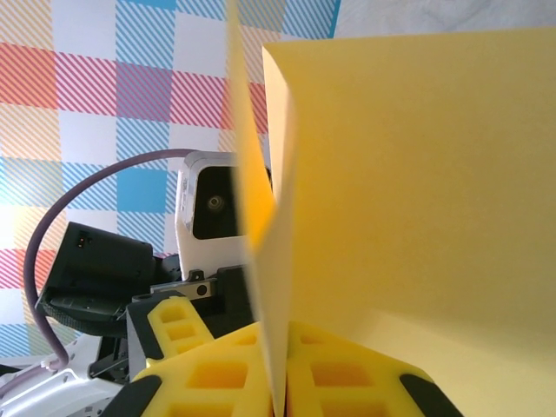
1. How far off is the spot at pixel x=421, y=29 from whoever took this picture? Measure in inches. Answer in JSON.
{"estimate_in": 13.5}
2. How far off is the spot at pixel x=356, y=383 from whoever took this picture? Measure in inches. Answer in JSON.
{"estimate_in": 2.6}
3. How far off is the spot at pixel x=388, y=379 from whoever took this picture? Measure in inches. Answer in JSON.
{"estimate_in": 2.4}
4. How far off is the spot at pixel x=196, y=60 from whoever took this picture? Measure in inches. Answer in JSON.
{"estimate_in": 21.8}
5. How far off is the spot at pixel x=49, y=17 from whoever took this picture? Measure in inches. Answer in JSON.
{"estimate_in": 19.1}
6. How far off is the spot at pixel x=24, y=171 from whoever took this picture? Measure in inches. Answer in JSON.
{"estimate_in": 21.7}
